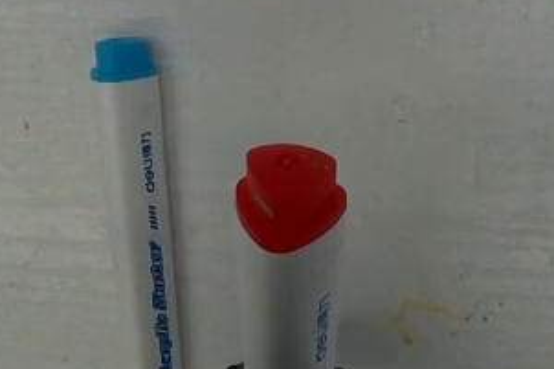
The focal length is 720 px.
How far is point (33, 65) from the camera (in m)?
0.145
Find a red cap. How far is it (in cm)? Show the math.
Position in the image: (290, 199)
Opposite edges: (237, 198), (345, 198)
Apparent size = 345 − 237 = 108 px
Physical size ≈ 1.3 cm
Distance = focal length × physical size ÷ apparent size = 720 × 1.3 ÷ 108 = 8.7 cm
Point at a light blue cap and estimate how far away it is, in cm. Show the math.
Position in the image: (123, 55)
Opposite edges: (96, 59), (153, 59)
Apparent size = 153 − 96 = 57 px
Physical size ≈ 1.1 cm
Distance = focal length × physical size ÷ apparent size = 720 × 1.1 ÷ 57 = 13.9 cm
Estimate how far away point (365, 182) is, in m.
0.148
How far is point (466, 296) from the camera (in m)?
0.155
